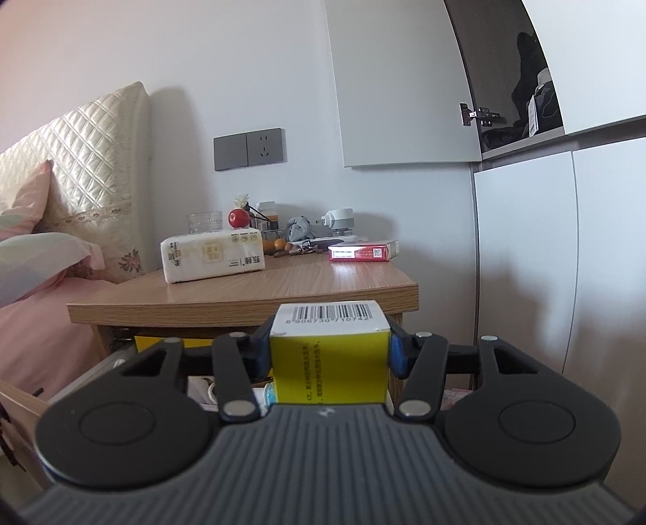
In this image, the depth of the yellow box @ column 329, row 355 is roughly 11 cm.
The additional distance from the camera to pixel column 509, row 196, beyond the red packet @ column 363, row 253, is 16 cm.
For the tissue pack @ column 213, row 259 versus pixel column 502, row 106, closer to the camera is the tissue pack @ column 213, row 259.
From where the picture was taken, pixel column 586, row 227 is about 33 cm away.
Of pixel column 178, row 248 and pixel column 189, row 305, the camera is closer to pixel column 189, row 305.
Between pixel column 502, row 106 and the yellow box @ column 329, row 355, the distance is 84 cm.
